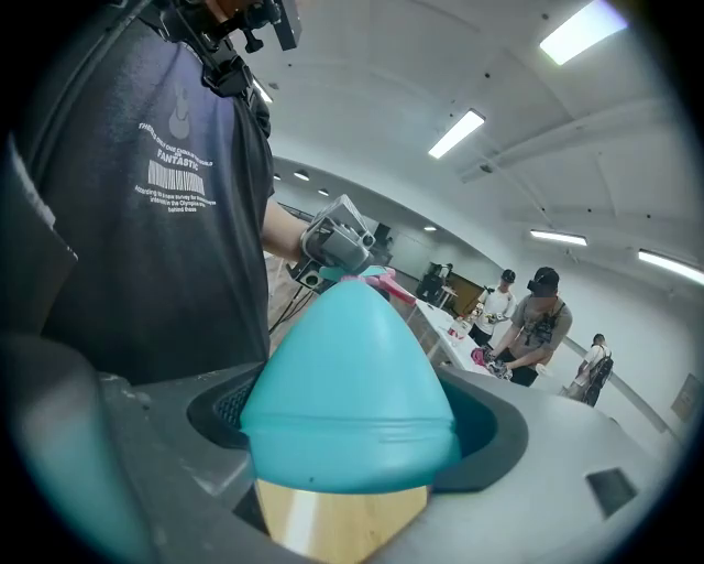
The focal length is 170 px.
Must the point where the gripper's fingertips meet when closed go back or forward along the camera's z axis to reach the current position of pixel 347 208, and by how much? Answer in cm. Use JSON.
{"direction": "forward", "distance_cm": 13.0}

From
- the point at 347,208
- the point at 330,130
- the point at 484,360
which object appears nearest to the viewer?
the point at 347,208

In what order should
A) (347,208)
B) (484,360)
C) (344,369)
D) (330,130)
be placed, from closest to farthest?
(344,369) → (347,208) → (484,360) → (330,130)

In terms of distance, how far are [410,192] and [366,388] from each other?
13.887 ft

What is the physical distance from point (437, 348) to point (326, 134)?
14.350 feet

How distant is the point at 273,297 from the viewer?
7.457ft

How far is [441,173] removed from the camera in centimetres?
313.4

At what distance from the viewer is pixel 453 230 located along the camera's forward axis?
146.29 inches

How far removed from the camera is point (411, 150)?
296.7 cm

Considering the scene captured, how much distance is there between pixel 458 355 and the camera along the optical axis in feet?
3.42

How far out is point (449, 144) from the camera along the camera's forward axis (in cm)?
173.4

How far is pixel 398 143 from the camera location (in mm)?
2925

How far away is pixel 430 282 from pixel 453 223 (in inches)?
64.57

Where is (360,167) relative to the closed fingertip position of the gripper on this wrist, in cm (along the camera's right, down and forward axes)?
(23.9, -259.8, 324.0)

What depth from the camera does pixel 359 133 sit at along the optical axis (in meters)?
2.91

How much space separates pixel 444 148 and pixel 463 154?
4.060 ft

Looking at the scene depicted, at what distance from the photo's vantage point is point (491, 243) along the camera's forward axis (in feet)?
12.12

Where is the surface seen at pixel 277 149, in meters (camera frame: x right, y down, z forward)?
(-1.738, -3.157, 3.207)

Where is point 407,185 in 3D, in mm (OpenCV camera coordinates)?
(1318, -2174, 3404)

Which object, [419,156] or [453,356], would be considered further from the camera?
[419,156]

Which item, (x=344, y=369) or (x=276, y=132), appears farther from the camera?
(x=276, y=132)

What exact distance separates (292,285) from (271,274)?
16.71 inches

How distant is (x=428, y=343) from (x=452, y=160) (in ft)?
12.73

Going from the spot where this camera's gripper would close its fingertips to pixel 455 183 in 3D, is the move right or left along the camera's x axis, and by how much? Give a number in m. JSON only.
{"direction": "right", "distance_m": 2.485}

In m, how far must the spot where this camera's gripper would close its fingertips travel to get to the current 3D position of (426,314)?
1.81

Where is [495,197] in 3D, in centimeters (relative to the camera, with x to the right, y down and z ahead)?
(363.1, -206.5, 310.8)
